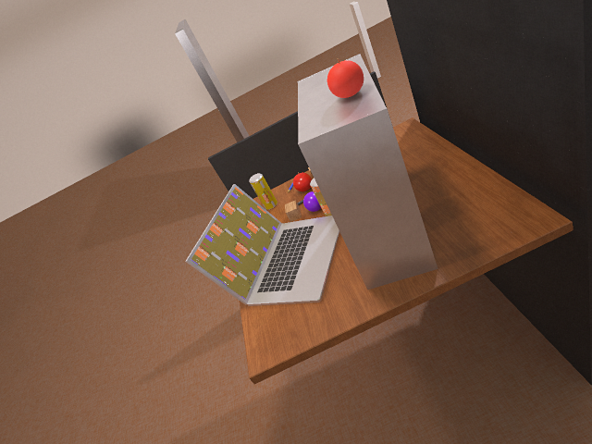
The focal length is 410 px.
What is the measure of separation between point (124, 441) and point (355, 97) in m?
1.898

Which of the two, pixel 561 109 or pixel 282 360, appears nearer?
pixel 561 109

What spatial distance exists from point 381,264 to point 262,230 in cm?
46.9

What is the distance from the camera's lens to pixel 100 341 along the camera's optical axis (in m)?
2.583

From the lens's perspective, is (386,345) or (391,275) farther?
(386,345)

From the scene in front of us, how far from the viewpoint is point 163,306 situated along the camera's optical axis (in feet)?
8.493

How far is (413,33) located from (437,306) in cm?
108.7

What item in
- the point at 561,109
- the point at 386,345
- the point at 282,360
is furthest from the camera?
the point at 386,345

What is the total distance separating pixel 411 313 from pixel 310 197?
0.795 metres

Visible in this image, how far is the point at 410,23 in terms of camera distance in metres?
1.283

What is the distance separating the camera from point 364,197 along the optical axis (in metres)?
0.851

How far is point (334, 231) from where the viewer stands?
1.227 metres

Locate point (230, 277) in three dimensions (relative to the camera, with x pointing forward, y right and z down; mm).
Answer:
(1147, -183, 155)

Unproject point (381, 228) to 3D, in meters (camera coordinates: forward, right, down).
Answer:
(0.900, 0.189, 0.015)

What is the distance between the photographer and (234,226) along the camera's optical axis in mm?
1239

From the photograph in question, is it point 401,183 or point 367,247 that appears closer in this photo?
point 401,183

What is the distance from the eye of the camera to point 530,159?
3.310 ft

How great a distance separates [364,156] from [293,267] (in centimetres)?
48.4

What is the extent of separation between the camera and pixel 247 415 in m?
1.728

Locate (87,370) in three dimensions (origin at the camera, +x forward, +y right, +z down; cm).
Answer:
(241.6, -123.6, 88.0)

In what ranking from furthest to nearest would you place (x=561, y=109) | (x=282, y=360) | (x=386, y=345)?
(x=386, y=345), (x=282, y=360), (x=561, y=109)

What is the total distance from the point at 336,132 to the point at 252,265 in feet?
1.895

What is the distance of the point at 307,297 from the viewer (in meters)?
1.063
